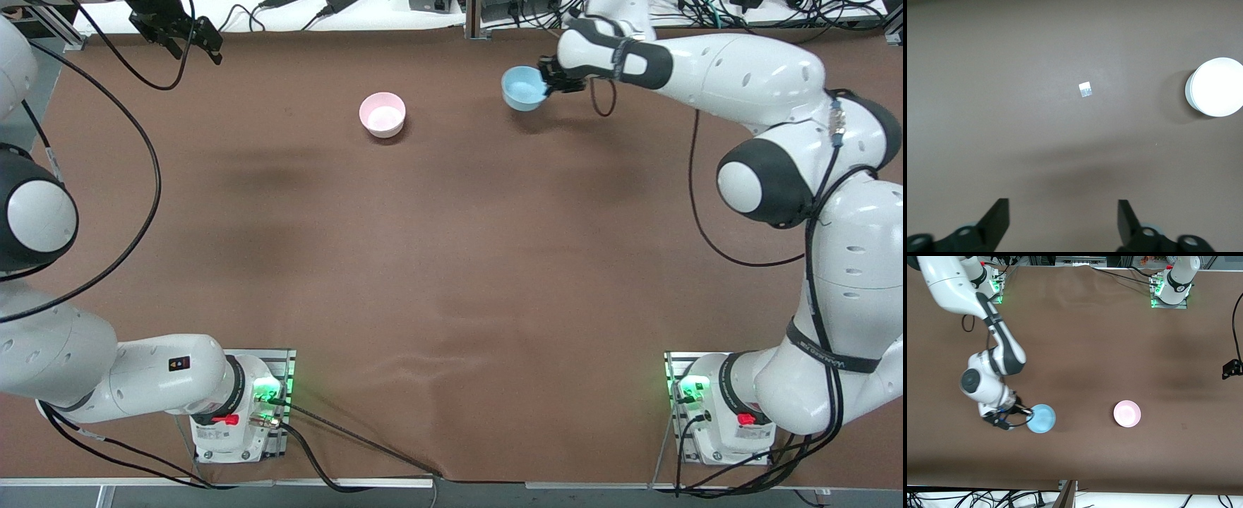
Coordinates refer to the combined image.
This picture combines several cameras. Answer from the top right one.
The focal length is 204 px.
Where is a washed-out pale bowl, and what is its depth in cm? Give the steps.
Location: (1217, 86)
Edges: (1213, 59), (1213, 116)
Apparent size = 116 - 59 = 57 px
Actual size ~ 11.9 cm
Distance = focal length * actual size / apparent size = 204 * 11.9 / 57 = 42.6 cm
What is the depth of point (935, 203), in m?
0.500
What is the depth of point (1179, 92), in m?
0.463
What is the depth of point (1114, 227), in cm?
49.9
